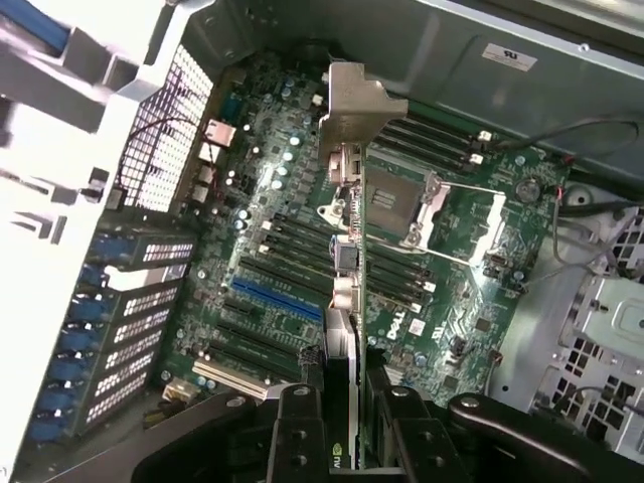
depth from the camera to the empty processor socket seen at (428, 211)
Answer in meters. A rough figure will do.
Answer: 0.34
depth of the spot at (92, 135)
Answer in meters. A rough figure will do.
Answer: 0.38
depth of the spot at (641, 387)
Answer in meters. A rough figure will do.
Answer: 0.27
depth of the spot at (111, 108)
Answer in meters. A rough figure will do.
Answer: 0.21
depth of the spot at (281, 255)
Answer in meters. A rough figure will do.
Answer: 0.35
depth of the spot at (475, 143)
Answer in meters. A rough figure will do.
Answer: 0.32
